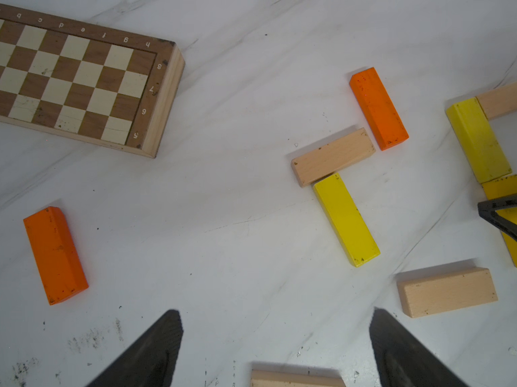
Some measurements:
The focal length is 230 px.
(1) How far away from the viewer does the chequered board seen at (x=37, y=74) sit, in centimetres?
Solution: Looks like 24.1 cm.
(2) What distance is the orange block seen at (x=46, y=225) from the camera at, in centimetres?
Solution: It's roughly 22.9 cm from the lens.
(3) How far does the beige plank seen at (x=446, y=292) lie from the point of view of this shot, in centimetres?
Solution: Maybe 22.0 cm.
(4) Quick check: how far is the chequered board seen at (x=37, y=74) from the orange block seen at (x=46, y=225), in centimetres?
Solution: I'd say 15.2 cm.
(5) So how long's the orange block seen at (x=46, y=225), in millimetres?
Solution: I'd guess 88 mm.
